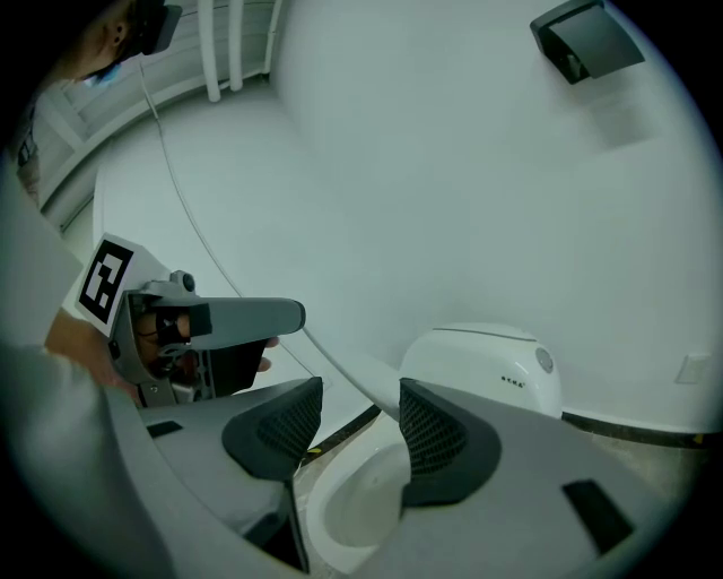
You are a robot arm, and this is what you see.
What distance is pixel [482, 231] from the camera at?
41.9 centimetres
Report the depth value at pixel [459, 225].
47.4 centimetres
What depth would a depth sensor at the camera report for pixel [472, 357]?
29.6 centimetres
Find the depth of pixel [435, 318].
77.7 centimetres
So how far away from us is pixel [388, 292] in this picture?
104.4 centimetres
